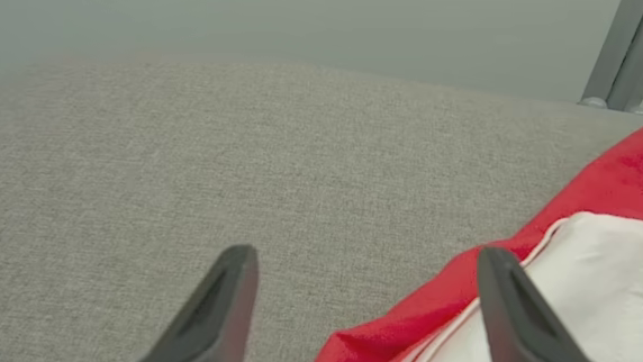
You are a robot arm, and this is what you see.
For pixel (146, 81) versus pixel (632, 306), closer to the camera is pixel (632, 306).
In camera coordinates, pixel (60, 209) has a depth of 25.8 centimetres.
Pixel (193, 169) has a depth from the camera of 28.4 centimetres.
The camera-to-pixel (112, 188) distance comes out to 27.1 centimetres.
